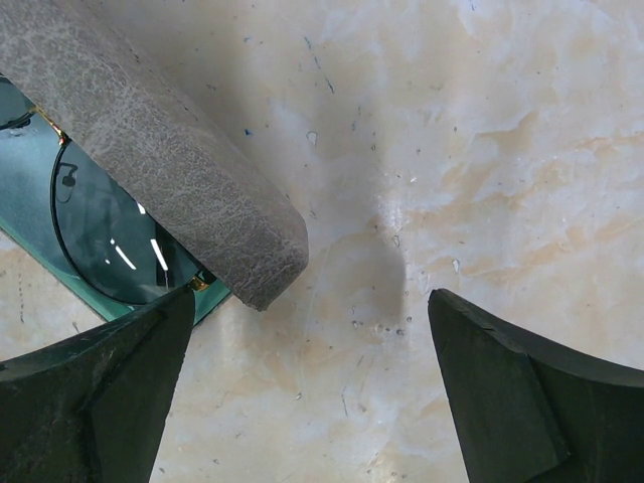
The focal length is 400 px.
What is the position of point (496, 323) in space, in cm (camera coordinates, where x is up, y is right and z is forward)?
(-2.1, 4.7, 10.6)

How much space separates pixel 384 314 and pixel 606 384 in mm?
118

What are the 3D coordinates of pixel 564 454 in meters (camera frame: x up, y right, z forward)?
(-0.038, 0.044, 0.070)

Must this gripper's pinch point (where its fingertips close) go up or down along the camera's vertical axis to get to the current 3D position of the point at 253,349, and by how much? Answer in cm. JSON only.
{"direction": "down", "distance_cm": 2.6}

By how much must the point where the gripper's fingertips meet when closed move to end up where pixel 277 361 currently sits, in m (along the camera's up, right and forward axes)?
(-0.032, -0.016, 0.028)

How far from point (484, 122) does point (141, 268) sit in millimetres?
152

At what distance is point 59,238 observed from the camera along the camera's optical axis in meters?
0.148

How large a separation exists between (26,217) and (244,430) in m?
0.126

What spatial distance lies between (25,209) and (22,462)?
0.113 m

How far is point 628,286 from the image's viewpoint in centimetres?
18.6

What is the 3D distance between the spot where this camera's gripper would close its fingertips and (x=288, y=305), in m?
0.027

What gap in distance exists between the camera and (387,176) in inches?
6.56

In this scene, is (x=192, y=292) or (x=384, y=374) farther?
(x=384, y=374)

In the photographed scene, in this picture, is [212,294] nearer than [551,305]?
Yes

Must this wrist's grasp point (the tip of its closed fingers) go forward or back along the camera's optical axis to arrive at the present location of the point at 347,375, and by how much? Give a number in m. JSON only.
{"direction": "forward", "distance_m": 0.032}

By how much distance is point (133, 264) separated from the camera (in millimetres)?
150

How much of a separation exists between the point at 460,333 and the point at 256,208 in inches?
2.92

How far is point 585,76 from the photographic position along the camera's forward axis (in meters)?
0.167

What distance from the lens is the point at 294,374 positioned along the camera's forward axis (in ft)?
0.586

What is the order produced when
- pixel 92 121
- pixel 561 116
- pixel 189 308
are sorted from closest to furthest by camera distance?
pixel 92 121 → pixel 189 308 → pixel 561 116

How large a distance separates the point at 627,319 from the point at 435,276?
101mm

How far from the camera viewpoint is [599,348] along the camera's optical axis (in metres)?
0.190

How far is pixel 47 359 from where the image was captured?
8.1cm

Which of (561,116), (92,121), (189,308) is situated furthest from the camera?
(561,116)

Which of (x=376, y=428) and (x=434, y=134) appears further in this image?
(x=376, y=428)

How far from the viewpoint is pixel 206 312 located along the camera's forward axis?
6.03 inches

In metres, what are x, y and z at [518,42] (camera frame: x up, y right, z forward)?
(0.084, 0.082, 0.162)
